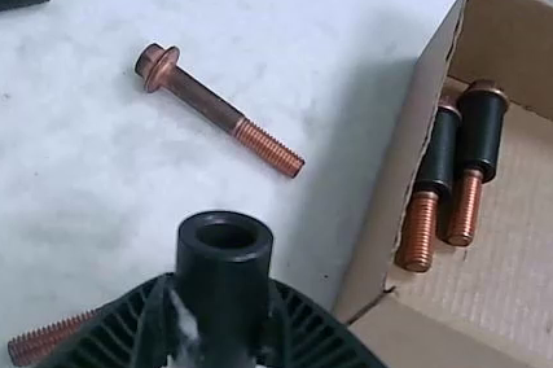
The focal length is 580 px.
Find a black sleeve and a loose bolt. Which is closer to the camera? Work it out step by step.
Black sleeve: at (224, 302), depth ≈ 11.9 cm
Loose bolt: at (206, 100), depth ≈ 22.5 cm
Compare the depths: 11.9 < 22.5
Closer to the camera: black sleeve
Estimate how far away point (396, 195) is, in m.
0.19
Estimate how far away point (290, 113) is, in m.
0.24
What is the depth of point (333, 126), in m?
0.24
